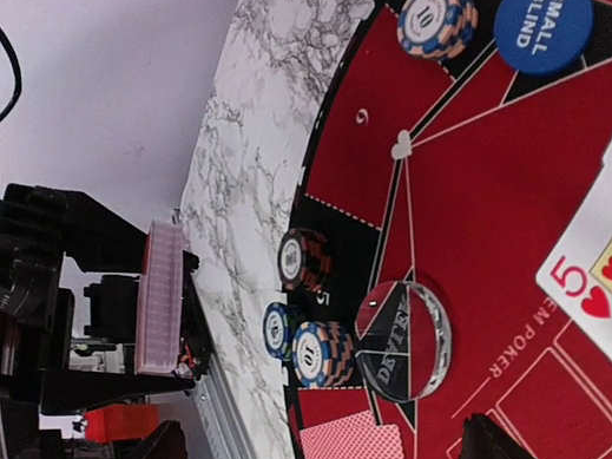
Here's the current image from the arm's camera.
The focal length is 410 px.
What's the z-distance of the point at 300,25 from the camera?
Depth: 33.1 centimetres.
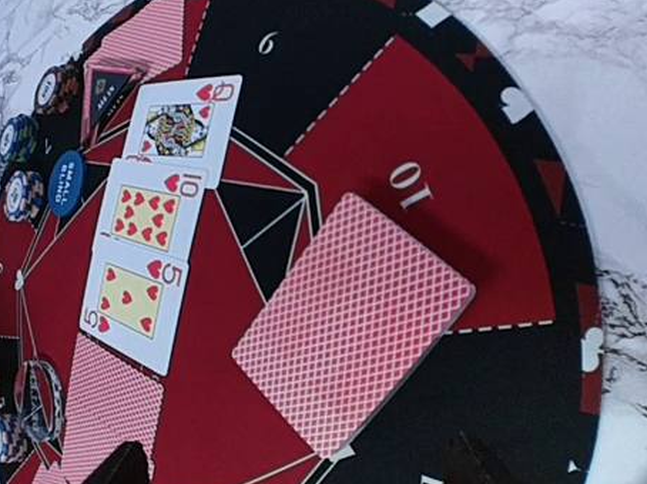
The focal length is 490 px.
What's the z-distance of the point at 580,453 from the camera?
Depth: 15.0 centimetres.
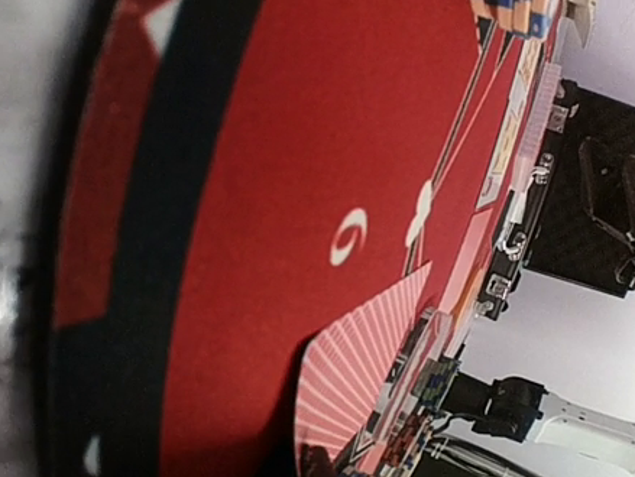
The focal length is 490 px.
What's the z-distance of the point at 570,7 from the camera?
Depth: 50.1 centimetres.
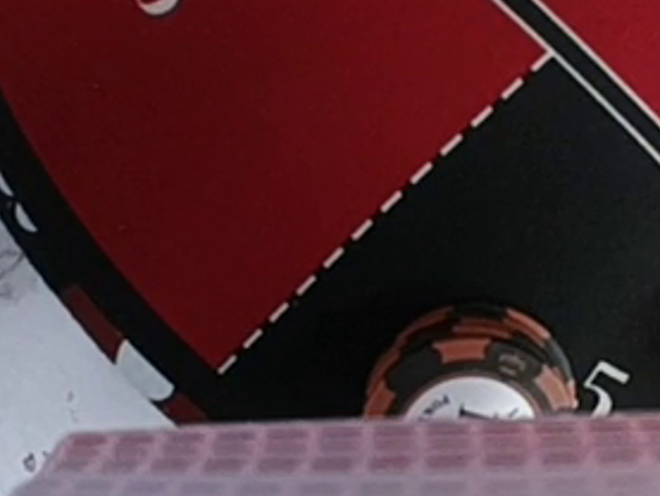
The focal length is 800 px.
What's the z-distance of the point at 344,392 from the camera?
Depth: 15.8 centimetres.
